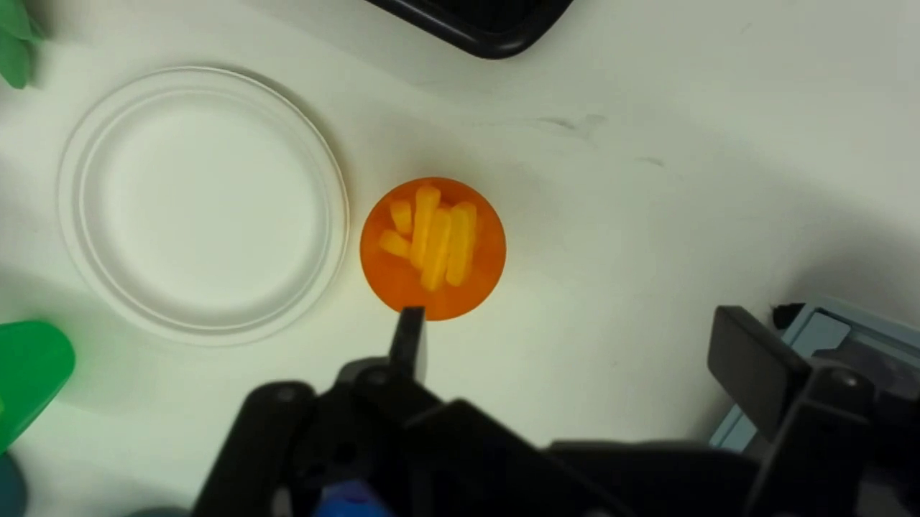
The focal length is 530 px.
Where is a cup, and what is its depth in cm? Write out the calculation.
Position in the image: (391, 276)
Opposite edges: (363, 228), (503, 267)
Size in the image = √((503 - 363)² + (267 - 228)²) = 145 px
Actual size ≈ 8.4 cm
Depth = focal length · actual size / size in the image = 530 · 8.4 / 145 = 30.7 cm
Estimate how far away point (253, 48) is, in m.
0.33
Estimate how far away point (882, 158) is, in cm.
37.0
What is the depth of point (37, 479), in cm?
38.3
